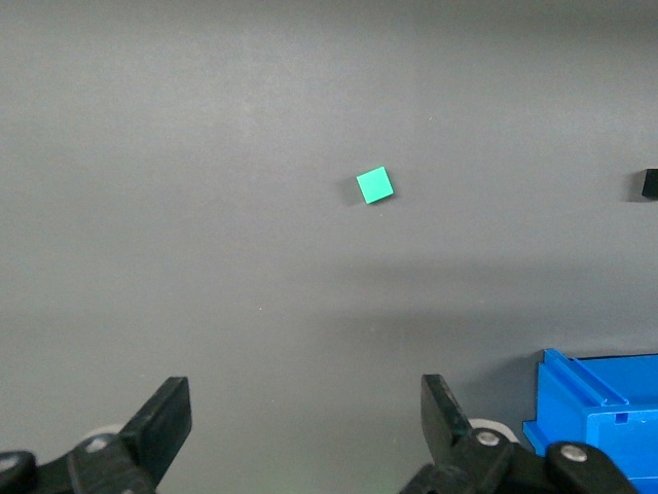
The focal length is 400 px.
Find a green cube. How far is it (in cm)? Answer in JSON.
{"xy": [375, 185], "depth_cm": 50.8}
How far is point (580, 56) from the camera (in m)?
0.488
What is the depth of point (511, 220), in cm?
52.9
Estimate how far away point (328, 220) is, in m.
0.531
